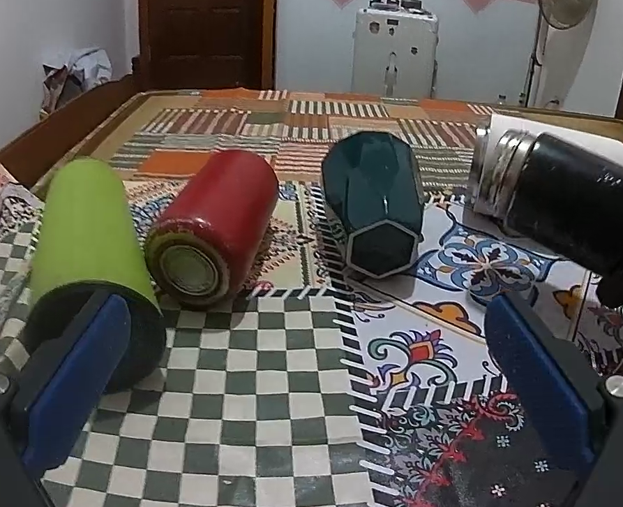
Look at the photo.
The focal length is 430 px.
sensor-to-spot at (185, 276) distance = 23cm.
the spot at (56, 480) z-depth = 14cm.
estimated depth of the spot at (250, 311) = 24cm.
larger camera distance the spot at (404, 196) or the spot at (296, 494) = The spot at (404, 196).
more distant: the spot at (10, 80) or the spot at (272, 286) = The spot at (10, 80).
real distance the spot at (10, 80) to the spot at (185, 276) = 170cm.
